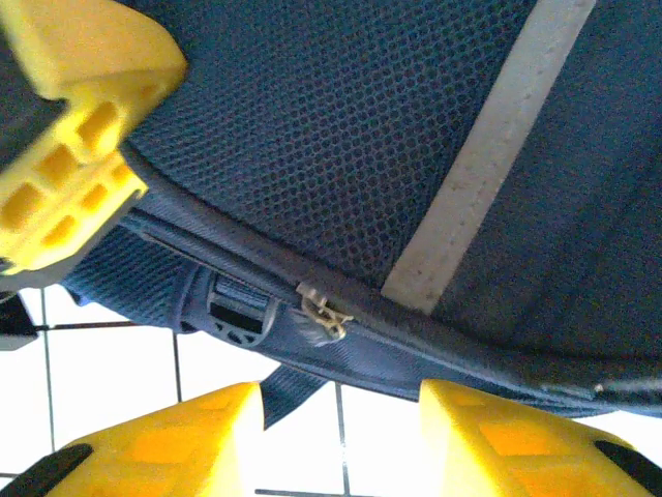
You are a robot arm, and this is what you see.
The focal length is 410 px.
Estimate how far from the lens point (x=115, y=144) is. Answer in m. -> 0.099 m
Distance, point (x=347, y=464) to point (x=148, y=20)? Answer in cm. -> 21.6 cm
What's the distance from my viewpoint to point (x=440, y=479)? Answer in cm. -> 7.9 cm
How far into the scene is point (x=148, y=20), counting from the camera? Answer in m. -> 0.101 m
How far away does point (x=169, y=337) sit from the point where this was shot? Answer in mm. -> 246 mm
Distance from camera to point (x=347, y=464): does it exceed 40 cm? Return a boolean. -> false
